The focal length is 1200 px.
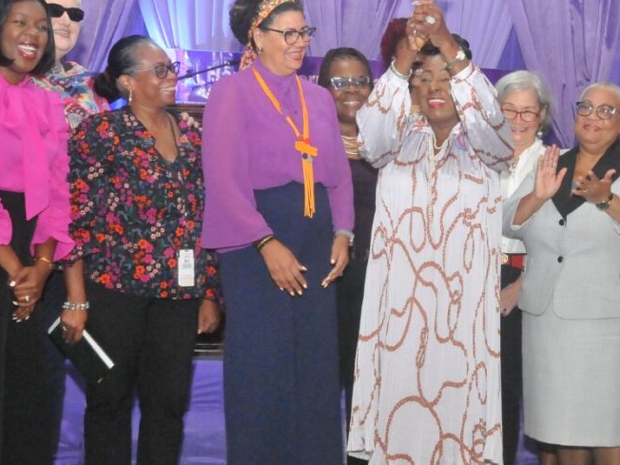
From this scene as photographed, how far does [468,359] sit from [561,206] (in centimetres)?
59

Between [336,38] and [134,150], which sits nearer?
[134,150]

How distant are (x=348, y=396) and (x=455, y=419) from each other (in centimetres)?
83

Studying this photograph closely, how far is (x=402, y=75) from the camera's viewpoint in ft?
12.2

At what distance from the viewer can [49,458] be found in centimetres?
371

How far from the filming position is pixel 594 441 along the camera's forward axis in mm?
3759

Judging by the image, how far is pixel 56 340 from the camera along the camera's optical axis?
12.5 feet

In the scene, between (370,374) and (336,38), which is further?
(336,38)

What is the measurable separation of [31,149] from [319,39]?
3790 mm

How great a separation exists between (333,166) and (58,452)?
2.02 meters

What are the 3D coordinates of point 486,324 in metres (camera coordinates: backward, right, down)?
(-3.73, 0.55, 0.29)

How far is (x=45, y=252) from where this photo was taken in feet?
11.9

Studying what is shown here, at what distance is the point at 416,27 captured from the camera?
3515 mm

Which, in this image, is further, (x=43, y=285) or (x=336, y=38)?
(x=336, y=38)

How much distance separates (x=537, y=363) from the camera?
3.86 m

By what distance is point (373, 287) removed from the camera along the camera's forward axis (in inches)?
149

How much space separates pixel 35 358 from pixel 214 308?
0.63m

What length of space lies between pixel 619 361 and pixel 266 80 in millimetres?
1436

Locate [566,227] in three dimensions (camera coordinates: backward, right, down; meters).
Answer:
(-3.80, 0.82, -0.02)

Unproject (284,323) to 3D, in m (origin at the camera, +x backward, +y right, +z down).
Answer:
(-3.82, -0.08, 0.29)

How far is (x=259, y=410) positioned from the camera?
12.5 feet
